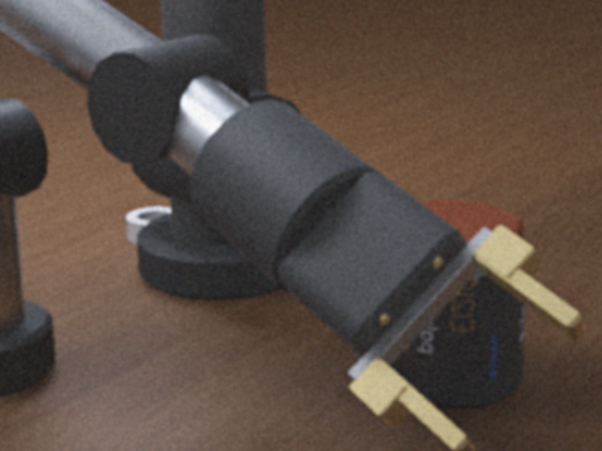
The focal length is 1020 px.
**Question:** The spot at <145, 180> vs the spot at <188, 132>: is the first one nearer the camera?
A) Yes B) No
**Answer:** B

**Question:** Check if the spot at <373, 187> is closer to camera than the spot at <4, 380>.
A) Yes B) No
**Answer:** A

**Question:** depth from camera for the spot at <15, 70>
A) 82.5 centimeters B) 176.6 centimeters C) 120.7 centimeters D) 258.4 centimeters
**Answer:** B

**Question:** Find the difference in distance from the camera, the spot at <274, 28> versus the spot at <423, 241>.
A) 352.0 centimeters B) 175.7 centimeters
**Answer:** B

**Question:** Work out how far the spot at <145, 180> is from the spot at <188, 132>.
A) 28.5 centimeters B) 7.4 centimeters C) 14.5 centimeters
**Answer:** A

